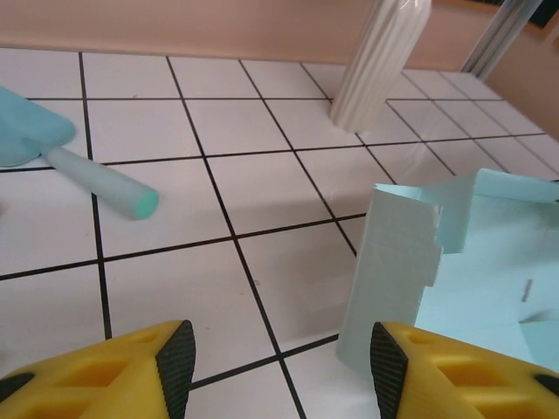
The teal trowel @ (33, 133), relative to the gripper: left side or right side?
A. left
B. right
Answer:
A
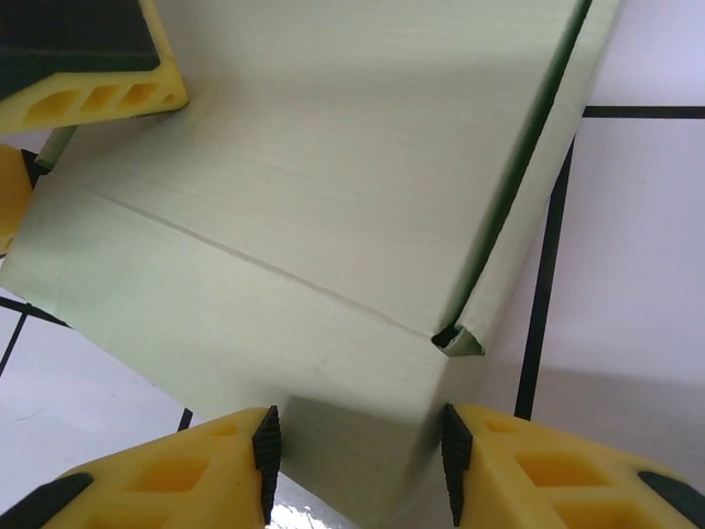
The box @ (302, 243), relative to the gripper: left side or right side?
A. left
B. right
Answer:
A
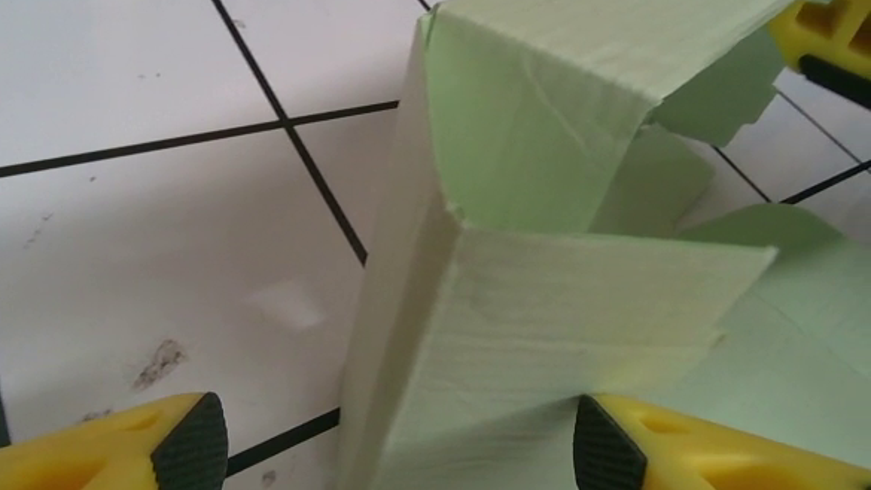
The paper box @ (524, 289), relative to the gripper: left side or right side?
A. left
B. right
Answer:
B
